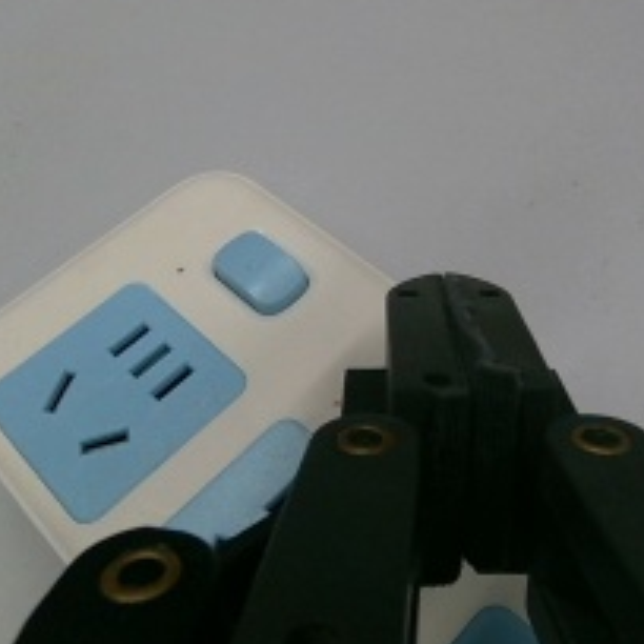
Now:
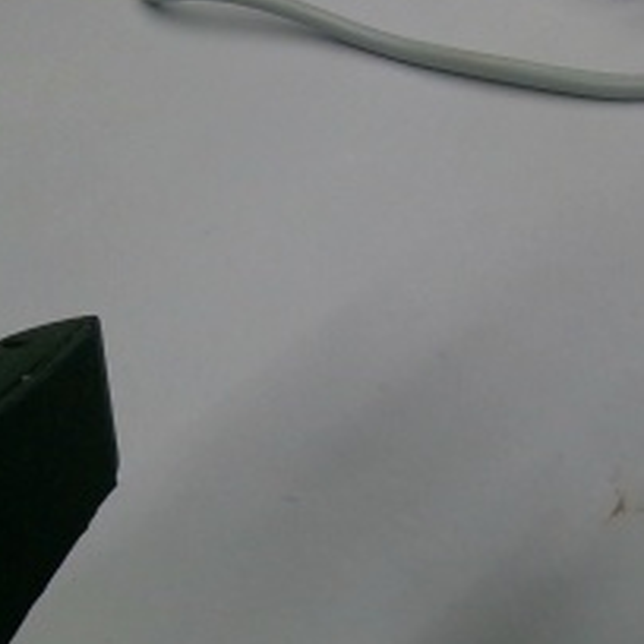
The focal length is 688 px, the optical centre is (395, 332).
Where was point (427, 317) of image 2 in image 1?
out of view
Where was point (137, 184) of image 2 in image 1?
out of view
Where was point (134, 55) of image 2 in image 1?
out of view
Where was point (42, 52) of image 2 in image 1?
out of view
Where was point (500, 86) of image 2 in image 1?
out of view
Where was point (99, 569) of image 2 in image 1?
out of view
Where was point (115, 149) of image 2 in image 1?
out of view
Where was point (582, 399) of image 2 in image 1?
out of view
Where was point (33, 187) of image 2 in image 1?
out of view
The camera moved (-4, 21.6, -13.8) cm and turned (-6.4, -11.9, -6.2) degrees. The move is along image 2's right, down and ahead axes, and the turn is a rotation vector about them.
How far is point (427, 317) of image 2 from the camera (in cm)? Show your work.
Same point in image 1: out of view, so can't triangulate
Depth ≈ 18.4 cm
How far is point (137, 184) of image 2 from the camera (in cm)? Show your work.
Same point in image 1: out of view, so can't triangulate
Depth ≈ 22.6 cm
